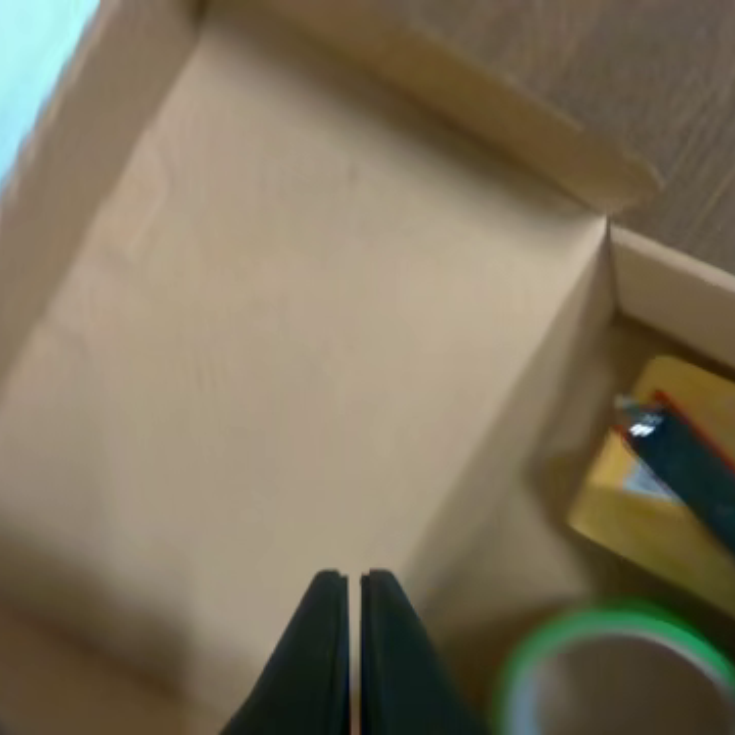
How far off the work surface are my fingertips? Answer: 8.1 in.
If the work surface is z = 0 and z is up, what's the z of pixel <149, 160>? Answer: 6.4 in.
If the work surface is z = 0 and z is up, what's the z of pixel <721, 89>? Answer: 0.0 in.
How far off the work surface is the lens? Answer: 11.7 in.
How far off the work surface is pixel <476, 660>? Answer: 0.0 in.
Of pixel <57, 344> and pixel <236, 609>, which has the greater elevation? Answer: Pixel <57, 344>.
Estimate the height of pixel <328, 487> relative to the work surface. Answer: 4.6 in.
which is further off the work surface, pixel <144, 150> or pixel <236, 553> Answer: Pixel <144, 150>.
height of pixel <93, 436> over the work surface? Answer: 5.9 in.
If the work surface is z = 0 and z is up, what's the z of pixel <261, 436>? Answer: 5.1 in.
